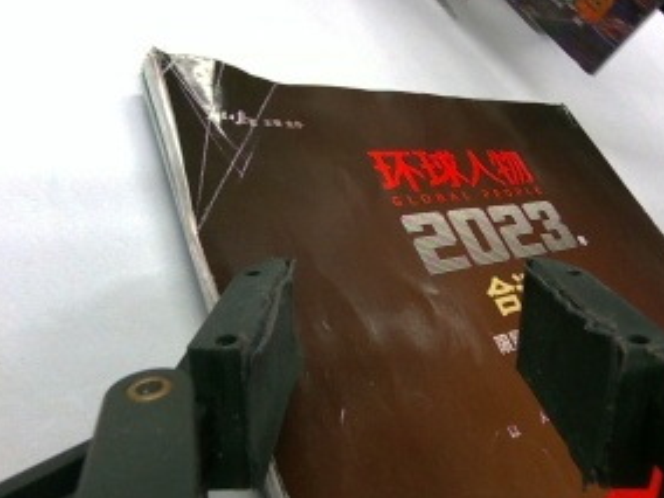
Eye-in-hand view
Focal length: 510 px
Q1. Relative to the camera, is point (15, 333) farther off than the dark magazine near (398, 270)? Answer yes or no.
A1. no

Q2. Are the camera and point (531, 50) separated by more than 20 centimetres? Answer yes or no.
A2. yes

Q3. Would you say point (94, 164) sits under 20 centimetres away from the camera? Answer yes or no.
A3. yes

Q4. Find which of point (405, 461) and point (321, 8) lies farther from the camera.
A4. point (321, 8)

